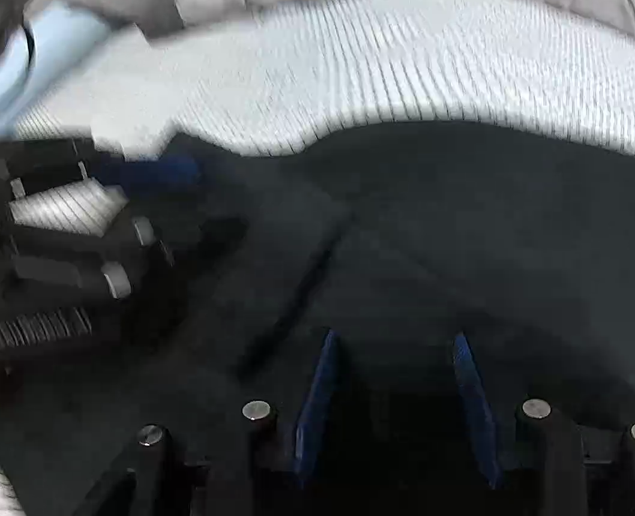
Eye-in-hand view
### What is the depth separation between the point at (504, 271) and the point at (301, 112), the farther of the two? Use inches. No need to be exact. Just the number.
5

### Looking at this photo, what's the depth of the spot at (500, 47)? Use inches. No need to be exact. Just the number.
10

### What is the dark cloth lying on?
A white, ribbed-looking surface

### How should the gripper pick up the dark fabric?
Pinch a fold or an edge of the cloth between the jaws and lift it gently so it doesn't slip or snag.

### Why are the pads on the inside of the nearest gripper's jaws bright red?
They aren't red; the pads are blue.

